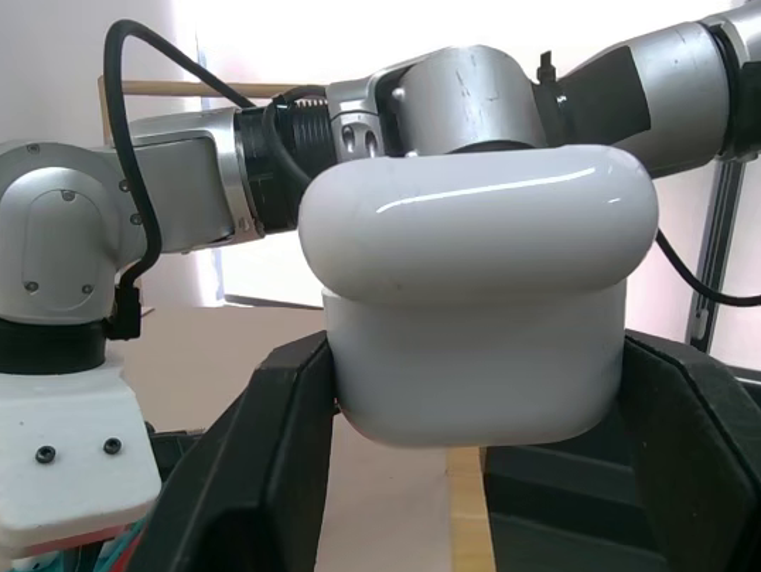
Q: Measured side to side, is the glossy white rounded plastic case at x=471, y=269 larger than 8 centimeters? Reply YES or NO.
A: NO
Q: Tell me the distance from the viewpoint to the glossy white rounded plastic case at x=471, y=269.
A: It's roughly 7.7 centimeters from the lens.
